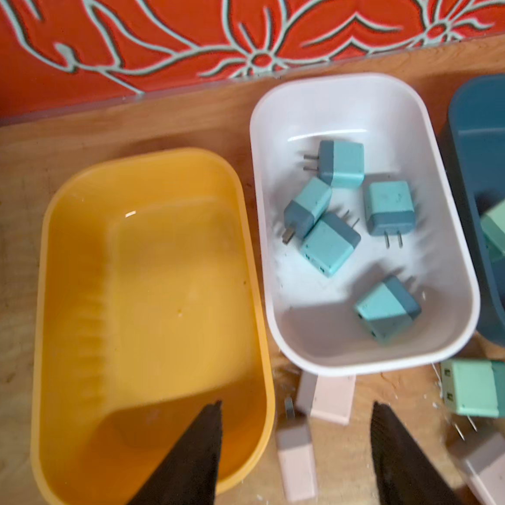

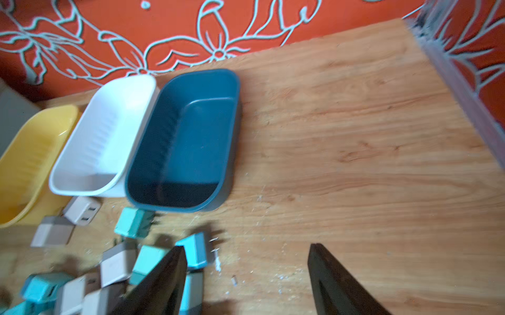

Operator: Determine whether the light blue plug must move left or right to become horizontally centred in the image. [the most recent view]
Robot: right
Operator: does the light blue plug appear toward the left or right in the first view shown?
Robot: right
